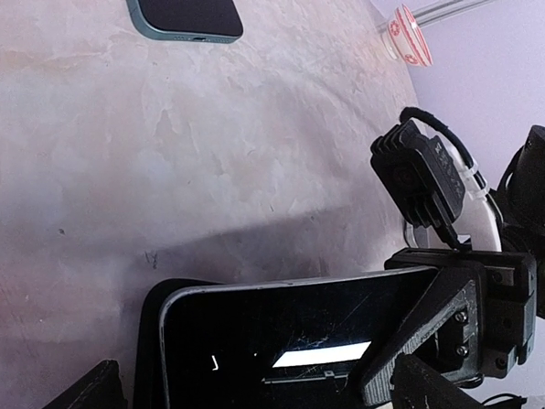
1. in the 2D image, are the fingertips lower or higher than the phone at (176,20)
lower
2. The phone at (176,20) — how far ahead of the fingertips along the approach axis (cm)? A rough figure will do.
10
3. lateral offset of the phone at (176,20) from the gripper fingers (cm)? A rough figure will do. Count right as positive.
-4
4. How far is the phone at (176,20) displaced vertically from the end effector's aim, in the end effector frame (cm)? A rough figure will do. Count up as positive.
+12
